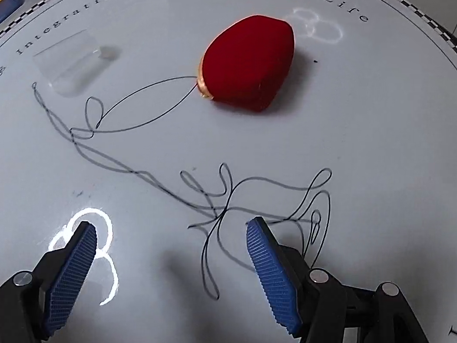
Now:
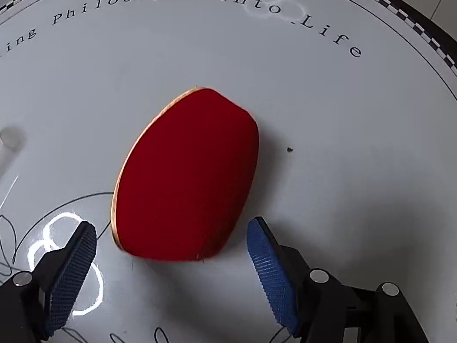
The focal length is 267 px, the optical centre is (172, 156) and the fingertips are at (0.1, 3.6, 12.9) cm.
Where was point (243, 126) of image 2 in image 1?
[284, 29]
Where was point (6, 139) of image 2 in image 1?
[98, 52]
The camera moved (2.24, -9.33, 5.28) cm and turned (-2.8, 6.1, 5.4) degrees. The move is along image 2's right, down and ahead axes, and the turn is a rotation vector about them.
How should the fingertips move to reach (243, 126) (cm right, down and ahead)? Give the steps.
Same point in image 1: (284, 29)
Lens distortion: too large to triangulate
Depth by eye: about 11.6 cm
Right of the camera: about 3.2 cm
Down from the camera: about -1.4 cm
From the fingertips = (right, down, depth) - fingertips = (3.2, -1.4, 11.6) - (0.1, 3.6, 12.9) = (3.1, -5.0, -1.3) cm
If I closed now, would that point be between the fingertips? no
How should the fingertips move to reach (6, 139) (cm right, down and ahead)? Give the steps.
Same point in image 1: (98, 52)
Lens distortion: too large to triangulate
Depth by eye: about 18.2 cm
Right of the camera: about -13.1 cm
Down from the camera: about -1.4 cm
From the fingertips = (right, down, depth) - fingertips = (-13.1, -1.4, 18.2) - (0.1, 3.6, 12.9) = (-13.2, -5.0, 5.3) cm
If I closed now, would that point be between the fingertips? no
